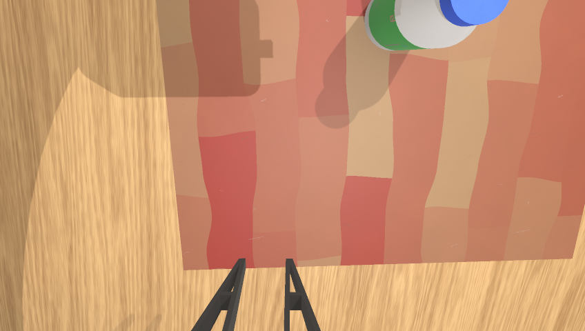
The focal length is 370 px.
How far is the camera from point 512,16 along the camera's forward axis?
12.55 inches

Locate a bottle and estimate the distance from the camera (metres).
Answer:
[426,21], 0.211 metres

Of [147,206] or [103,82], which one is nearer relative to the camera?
[103,82]

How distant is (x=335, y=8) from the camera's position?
0.311 m

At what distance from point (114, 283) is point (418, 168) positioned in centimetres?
32.2

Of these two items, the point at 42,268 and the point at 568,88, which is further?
the point at 42,268

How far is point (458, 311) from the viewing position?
15.84 inches

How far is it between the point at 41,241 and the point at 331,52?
0.327 meters

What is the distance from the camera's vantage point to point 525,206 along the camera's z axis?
37.0cm

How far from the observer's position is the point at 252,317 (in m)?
0.394

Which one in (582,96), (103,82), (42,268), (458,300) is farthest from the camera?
(458,300)

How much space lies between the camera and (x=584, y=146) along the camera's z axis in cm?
35.5

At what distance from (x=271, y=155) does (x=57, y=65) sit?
0.646 ft

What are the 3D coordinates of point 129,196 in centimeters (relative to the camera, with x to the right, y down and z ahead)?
(-15.4, 3.0, 35.0)

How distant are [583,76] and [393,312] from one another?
0.952 ft

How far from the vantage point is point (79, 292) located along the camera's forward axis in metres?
0.377

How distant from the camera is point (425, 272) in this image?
0.387 meters

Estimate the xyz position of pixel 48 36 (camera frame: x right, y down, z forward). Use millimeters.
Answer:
(-202, -107, 308)
